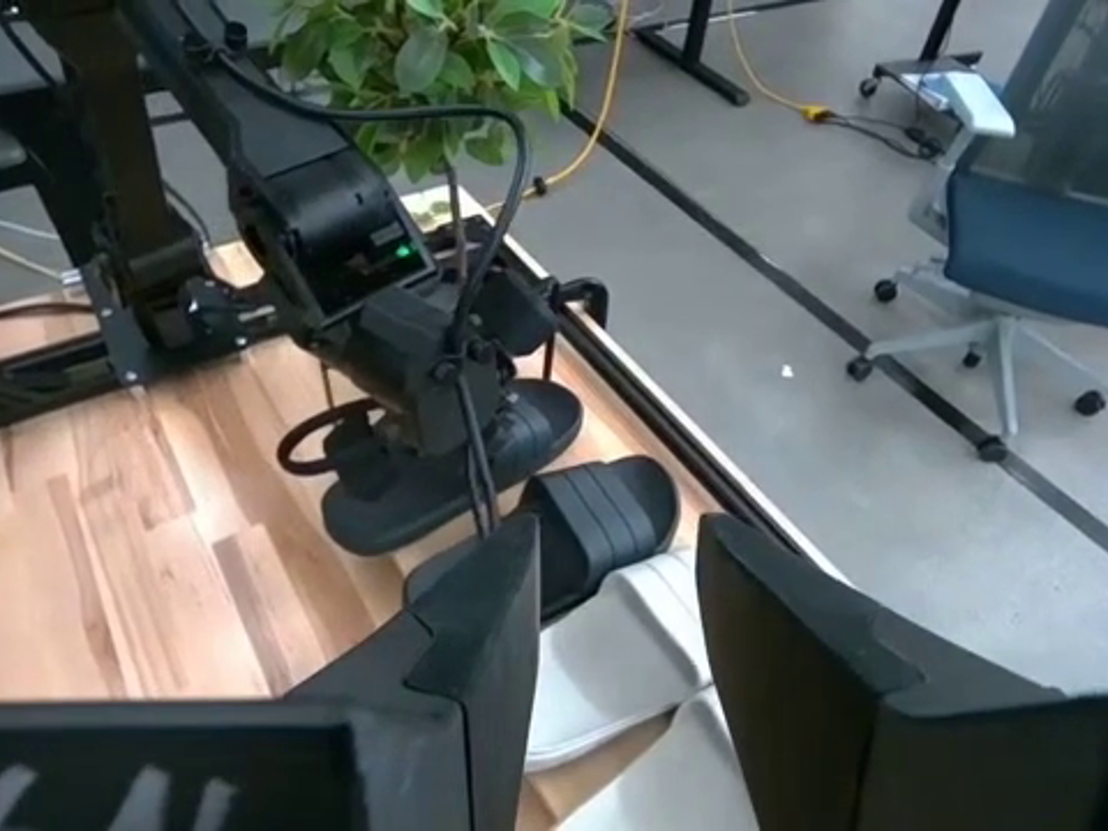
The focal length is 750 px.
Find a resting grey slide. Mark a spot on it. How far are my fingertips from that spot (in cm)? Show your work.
Where the fingertips would meet: pixel (627, 544), depth: about 10.9 cm
Resting grey slide: pixel (622, 656), depth: about 51.3 cm
Ahead = object depth - fingertip depth = 51.3 - 10.9 = 40.4 cm
Right of the fingertips: about 3.6 cm
Down from the fingertips: about 14.6 cm
Total distance = sqrt(ahead^2 + right^2 + down^2) = sqrt(40.4^2 + 3.6^2 + 14.6^2) = 43.1 cm
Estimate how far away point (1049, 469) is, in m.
1.938
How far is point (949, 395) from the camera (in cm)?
210.9
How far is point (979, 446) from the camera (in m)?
1.952
